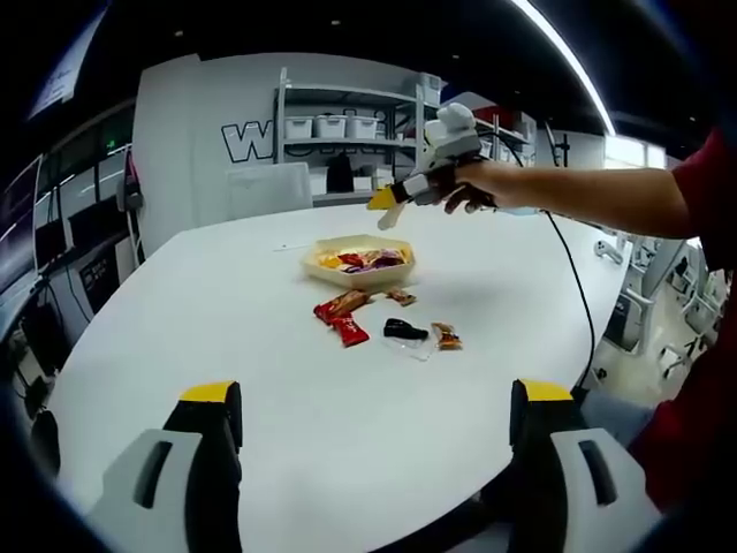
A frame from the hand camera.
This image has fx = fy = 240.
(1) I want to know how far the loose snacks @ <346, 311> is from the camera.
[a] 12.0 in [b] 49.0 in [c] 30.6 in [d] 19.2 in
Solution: a
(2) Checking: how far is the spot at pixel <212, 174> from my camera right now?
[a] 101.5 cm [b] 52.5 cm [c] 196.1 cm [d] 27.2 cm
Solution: c
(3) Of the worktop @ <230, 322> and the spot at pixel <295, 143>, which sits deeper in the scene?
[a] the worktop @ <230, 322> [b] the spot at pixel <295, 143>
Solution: b
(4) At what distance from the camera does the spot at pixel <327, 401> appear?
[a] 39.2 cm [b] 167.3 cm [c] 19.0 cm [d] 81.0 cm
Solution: c
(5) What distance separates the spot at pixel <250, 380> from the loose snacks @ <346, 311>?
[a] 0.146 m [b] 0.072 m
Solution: a
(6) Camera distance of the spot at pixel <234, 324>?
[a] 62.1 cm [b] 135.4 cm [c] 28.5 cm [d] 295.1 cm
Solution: c
